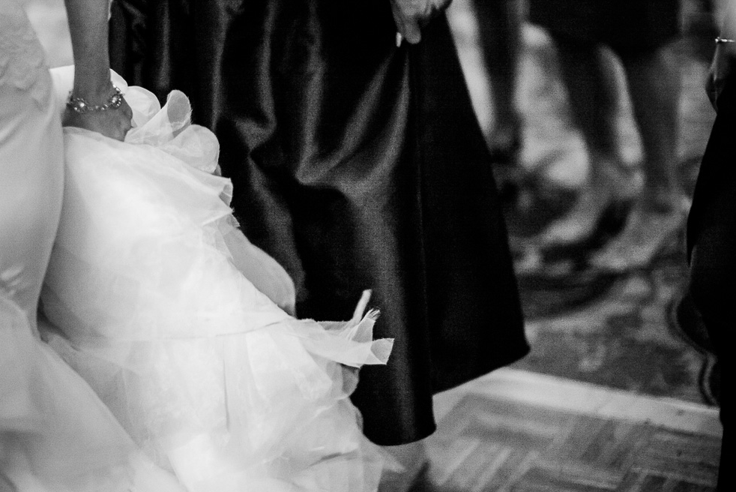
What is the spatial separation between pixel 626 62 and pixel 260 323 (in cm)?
162

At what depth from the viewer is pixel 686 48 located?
4703 millimetres

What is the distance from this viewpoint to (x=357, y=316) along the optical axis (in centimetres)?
172

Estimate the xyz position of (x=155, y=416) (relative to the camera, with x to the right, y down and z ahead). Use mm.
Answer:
(-300, 240, 1597)

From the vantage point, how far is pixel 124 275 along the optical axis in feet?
5.05

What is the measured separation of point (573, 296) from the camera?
8.88 ft

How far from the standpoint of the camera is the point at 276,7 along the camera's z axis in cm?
187

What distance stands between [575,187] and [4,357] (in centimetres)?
220

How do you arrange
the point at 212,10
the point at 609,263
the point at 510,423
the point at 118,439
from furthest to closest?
the point at 609,263 > the point at 510,423 > the point at 212,10 > the point at 118,439

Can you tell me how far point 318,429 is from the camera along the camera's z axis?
166 cm

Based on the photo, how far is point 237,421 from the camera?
1.61m

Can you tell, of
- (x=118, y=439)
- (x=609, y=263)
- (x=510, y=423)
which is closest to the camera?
(x=118, y=439)

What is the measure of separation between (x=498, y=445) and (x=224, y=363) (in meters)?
0.74

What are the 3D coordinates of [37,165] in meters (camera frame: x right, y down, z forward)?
(-0.41, -0.10, 1.40)

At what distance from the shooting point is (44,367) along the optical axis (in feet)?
4.70

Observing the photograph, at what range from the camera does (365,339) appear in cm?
169

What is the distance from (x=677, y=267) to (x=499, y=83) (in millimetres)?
1092

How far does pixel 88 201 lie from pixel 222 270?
0.21m

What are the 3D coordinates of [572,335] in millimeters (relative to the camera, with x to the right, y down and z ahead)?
(453, 198, 2535)

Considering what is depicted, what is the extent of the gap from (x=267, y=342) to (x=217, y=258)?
0.14m

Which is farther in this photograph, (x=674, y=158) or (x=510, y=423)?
(x=674, y=158)

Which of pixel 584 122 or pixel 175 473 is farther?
pixel 584 122
